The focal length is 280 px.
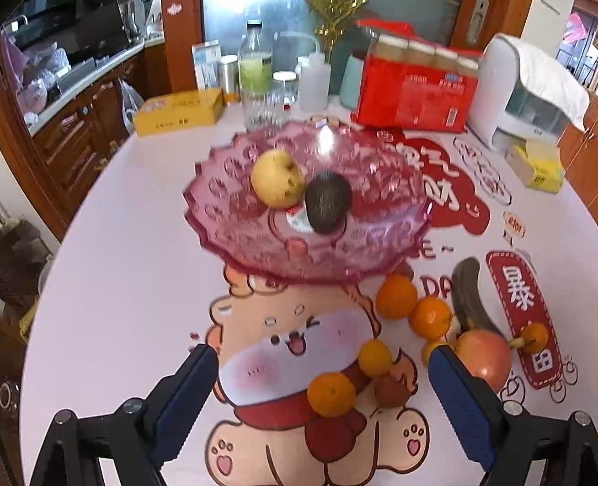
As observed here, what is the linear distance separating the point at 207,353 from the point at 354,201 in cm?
30.7

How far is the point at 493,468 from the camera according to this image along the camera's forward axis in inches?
1.47

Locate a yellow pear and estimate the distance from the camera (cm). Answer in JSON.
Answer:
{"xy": [276, 178], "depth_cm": 31.8}

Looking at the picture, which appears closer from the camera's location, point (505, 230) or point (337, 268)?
point (337, 268)

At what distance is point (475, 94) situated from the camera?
51.8 centimetres

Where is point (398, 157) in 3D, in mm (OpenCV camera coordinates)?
(129, -115, 342)

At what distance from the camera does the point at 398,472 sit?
0.18 meters

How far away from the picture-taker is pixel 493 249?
0.34 meters

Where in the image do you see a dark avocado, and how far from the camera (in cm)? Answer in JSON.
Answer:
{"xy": [327, 200], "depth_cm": 31.3}

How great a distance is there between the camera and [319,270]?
0.26m

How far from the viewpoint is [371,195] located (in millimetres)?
360

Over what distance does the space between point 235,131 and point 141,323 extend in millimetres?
382

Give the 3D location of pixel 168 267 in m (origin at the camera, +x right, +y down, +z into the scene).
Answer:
(-0.155, 0.026, 0.307)

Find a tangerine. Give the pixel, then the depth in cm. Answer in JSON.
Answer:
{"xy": [332, 394], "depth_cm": 19.7}

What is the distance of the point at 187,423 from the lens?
2.98 inches

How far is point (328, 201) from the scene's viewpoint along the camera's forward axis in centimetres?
31.3

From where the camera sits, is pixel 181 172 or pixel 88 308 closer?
pixel 88 308

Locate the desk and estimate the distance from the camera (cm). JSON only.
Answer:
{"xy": [107, 254], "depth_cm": 31.7}

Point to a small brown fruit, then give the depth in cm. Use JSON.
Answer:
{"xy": [391, 390], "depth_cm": 20.6}

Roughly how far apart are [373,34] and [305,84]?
0.592 ft

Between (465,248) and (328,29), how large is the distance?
0.57 m

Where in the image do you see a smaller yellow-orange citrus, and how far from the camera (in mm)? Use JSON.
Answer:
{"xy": [374, 357], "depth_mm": 225}

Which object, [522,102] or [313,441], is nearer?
[313,441]
